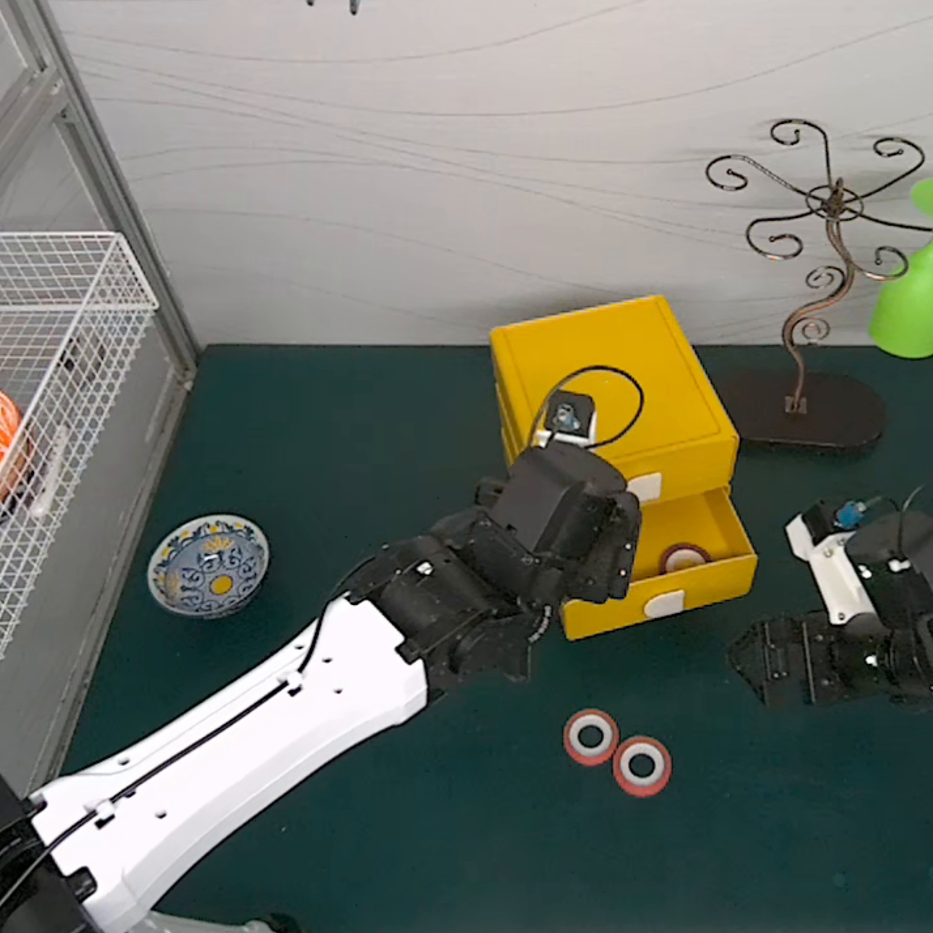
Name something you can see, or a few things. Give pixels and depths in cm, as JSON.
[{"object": "bronze scroll metal stand", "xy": [791, 405], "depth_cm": 115.4}, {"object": "blue yellow patterned plate", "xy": [208, 567], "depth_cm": 101.6}, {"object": "green plastic wine glass", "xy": [911, 311], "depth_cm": 97.5}]
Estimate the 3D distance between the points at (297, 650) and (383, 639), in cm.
4.3
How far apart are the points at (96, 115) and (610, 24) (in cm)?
54.9
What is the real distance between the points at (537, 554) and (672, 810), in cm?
43.7
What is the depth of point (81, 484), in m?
0.71
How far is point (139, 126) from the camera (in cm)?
101.5
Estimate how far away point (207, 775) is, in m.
0.45
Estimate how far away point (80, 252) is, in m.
0.78
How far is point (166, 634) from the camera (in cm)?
95.7
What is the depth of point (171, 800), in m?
0.44
